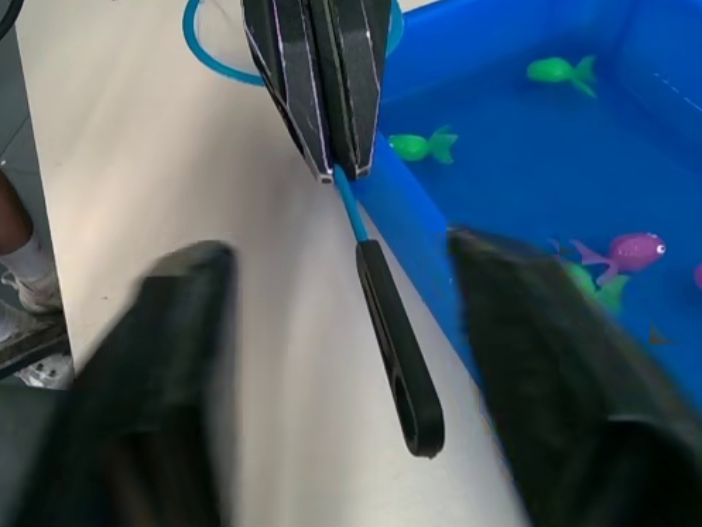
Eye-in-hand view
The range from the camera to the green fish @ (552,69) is 0.32 m.
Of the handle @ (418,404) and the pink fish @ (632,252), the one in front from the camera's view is the handle.
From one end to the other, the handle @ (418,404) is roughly 0.04 m.
